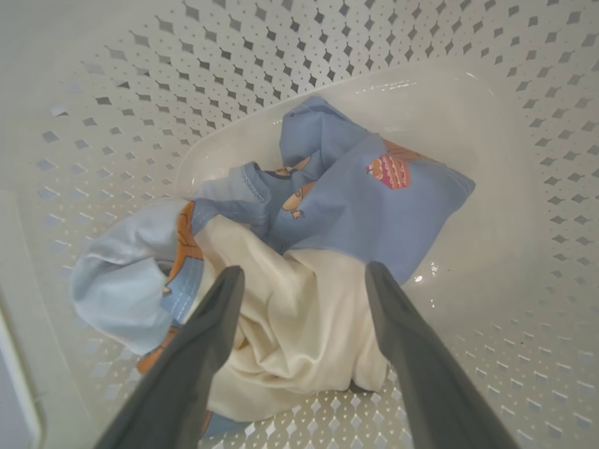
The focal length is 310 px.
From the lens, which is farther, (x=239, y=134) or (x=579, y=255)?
(x=239, y=134)

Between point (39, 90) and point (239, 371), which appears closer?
point (39, 90)

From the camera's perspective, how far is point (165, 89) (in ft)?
0.525

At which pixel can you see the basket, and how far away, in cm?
(569, 154), 15.5 cm

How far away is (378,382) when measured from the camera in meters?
0.187

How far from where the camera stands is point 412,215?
6.28 inches

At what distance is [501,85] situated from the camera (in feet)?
0.579

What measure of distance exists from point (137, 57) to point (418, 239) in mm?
159

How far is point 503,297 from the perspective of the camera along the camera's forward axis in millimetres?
204

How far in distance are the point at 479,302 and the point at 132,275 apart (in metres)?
0.219

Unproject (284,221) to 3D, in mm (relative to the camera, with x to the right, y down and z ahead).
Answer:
(-9, -2, 180)

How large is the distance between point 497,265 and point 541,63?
129 mm

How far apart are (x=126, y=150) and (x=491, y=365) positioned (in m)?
0.246

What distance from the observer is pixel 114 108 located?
0.156 metres

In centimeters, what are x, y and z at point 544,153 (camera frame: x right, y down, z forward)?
(14.2, -4.1, 17.0)

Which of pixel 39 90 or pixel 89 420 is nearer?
pixel 39 90

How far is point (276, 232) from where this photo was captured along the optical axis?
186mm

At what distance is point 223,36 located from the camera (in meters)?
0.140
